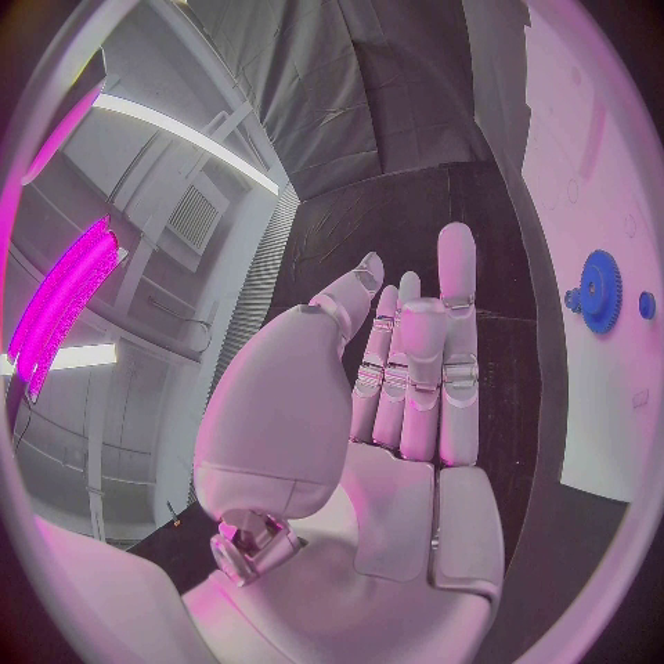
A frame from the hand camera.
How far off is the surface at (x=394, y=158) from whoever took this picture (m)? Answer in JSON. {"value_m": 0.879}
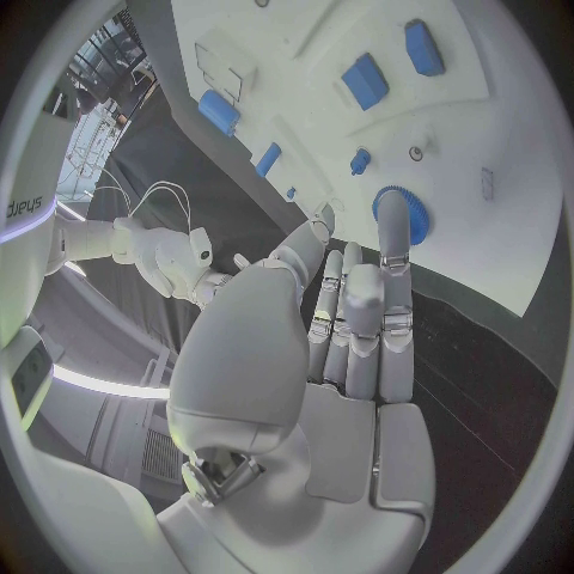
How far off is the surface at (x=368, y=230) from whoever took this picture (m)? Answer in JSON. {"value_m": 0.199}
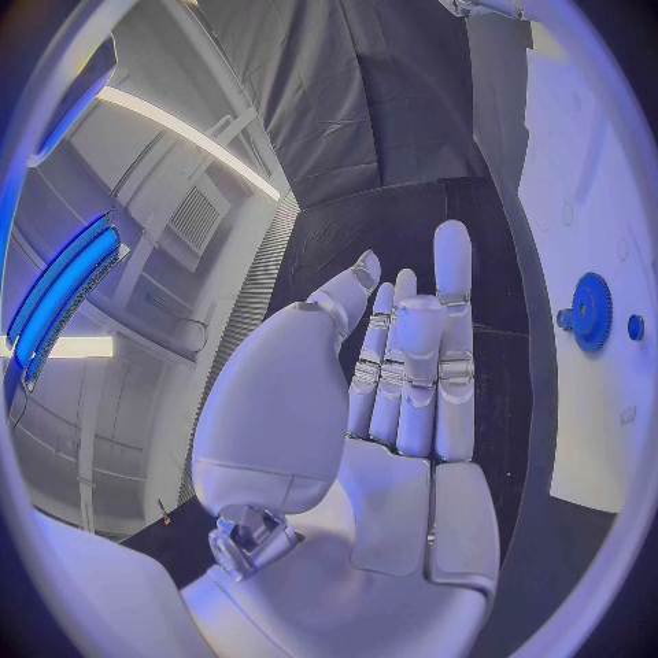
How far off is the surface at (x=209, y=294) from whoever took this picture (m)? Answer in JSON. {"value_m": 1.501}
